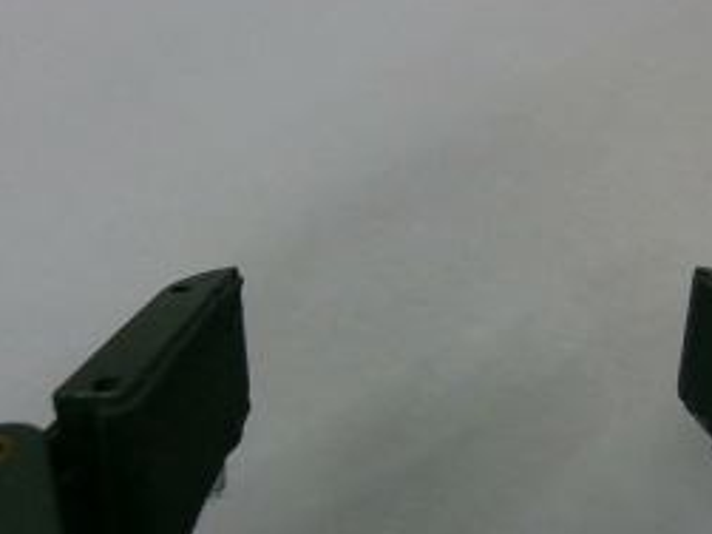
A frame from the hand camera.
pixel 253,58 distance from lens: 0.183 metres
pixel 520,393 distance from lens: 0.127 metres
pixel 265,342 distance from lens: 0.145 metres
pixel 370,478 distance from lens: 0.127 metres
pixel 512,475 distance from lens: 0.121 metres
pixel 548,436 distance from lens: 0.122 metres
